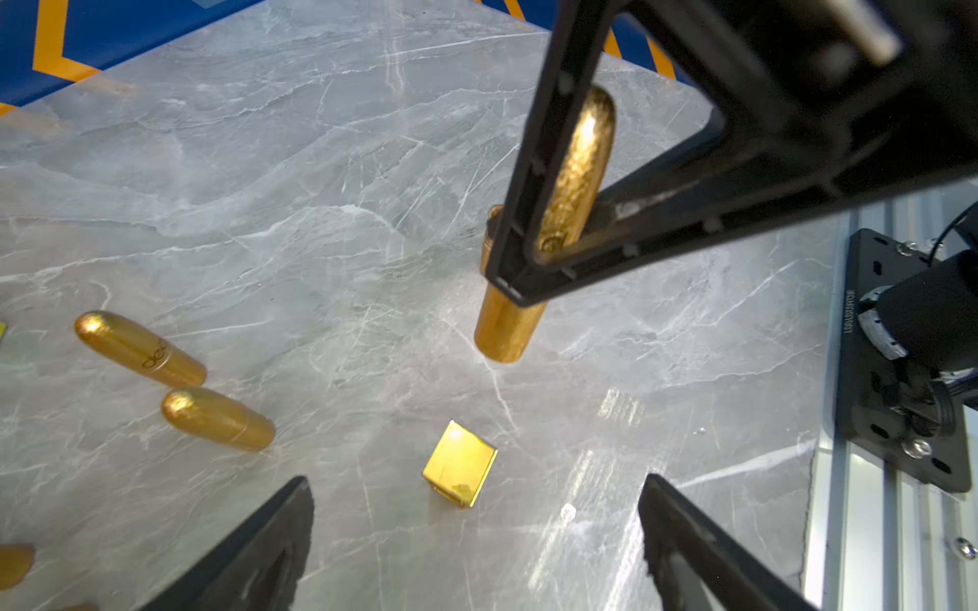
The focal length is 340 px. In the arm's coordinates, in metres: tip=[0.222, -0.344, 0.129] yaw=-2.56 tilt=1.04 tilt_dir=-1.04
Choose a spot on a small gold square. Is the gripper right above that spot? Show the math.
Small gold square: at (460, 463)
Where the gripper would land: (470, 503)
Error right in the picture: about -0.005 m
Error up in the picture: about 0.013 m
Picture right, in the arm's axes = (cos(yaw), sin(yaw)) = (cos(-2.56), sin(-2.56)) = (-0.836, -0.549)
Picture up, in the arm's axes = (-sin(yaw), cos(yaw)) = (0.549, -0.836)
Move = error right * picture right + error up * picture up = -0.005 * (-0.836, -0.549) + 0.013 * (0.549, -0.836) = (0.011, -0.008) m
Goal = tip + move = (0.222, -0.344) + (0.011, -0.008) = (0.233, -0.352) m
Length of the move = sqrt(0.011^2 + (-0.008)^2) = 0.014 m
Lined up (within 0.02 m)? 0.014 < 0.02, so yes
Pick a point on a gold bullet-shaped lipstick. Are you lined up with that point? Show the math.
Gold bullet-shaped lipstick: at (113, 336)
Where the gripper would land: (470, 503)
Error right in the picture: about -0.168 m
Error up in the picture: about 0.064 m
Picture right, in the arm's axes = (cos(yaw), sin(yaw)) = (cos(-2.56), sin(-2.56)) = (-0.836, -0.549)
Picture up, in the arm's axes = (-sin(yaw), cos(yaw)) = (0.549, -0.836)
Move = error right * picture right + error up * picture up = -0.168 * (-0.836, -0.549) + 0.064 * (0.549, -0.836) = (0.176, 0.039) m
Goal = tip + move = (0.222, -0.344) + (0.176, 0.039) = (0.398, -0.305) m
Length of the move = sqrt(0.176^2 + 0.039^2) = 0.180 m
Lined up (within 0.02 m)? 0.180 >= 0.02, so no
